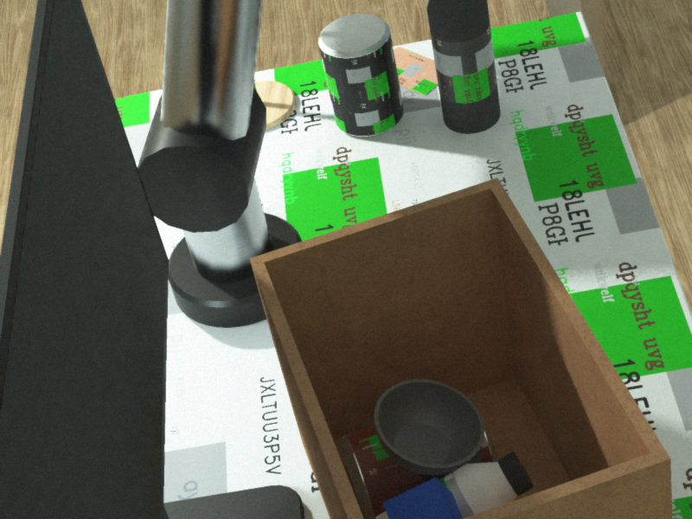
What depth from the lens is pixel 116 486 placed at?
929 millimetres

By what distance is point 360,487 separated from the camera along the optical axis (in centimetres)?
114.6

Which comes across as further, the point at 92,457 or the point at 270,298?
the point at 270,298

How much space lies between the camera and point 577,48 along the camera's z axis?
1.613m

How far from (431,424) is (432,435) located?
0.033 ft

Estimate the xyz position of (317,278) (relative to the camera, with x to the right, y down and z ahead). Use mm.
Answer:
(-22, 14, 1141)

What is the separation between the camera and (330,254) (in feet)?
3.706

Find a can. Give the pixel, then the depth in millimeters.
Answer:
(362, 74), 1501 millimeters

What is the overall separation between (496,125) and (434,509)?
0.611m

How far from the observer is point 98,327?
0.954 meters

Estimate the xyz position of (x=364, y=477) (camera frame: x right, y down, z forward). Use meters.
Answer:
(0.014, 0.168, 1.144)

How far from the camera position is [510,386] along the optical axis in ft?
4.181

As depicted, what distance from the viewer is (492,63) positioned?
1.498 meters

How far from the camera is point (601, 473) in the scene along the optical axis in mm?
923

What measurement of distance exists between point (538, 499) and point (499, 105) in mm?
700

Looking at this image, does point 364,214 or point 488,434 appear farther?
point 364,214

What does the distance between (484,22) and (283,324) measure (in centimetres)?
51.6
